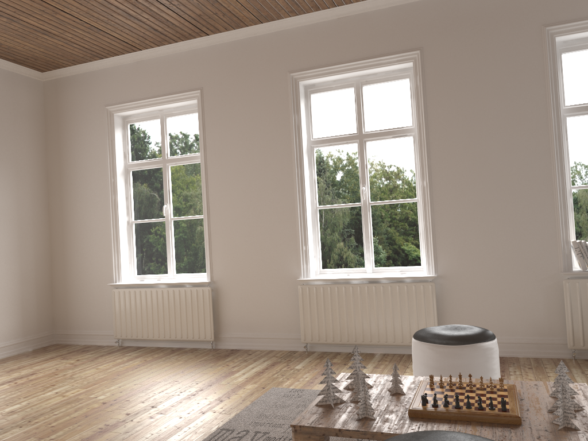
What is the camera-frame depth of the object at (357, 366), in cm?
252.3
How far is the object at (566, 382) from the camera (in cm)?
221.8
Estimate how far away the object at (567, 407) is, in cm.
190.8
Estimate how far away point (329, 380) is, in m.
2.26
